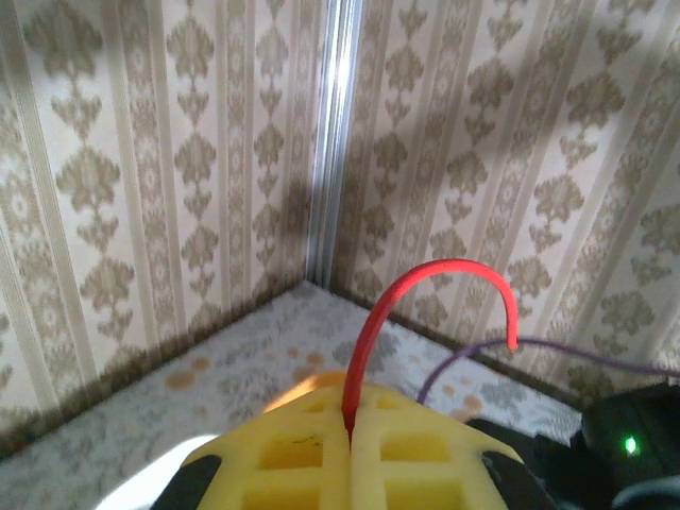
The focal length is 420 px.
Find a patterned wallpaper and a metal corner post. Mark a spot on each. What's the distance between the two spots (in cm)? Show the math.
Patterned wallpaper: at (515, 122), depth ≈ 59.9 cm
Metal corner post: at (343, 21), depth ≈ 67.1 cm
Difference across the image ≈ 31.3 cm
Depth difference = 67.1 - 59.9 = 7.2 cm
Straight-line distance = sqrt(difference across the image^2 + depth difference^2) = sqrt(31.3^2 + 7.2^2) = 32.1 cm
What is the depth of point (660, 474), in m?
0.223
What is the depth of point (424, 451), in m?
0.073
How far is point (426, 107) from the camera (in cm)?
66.4
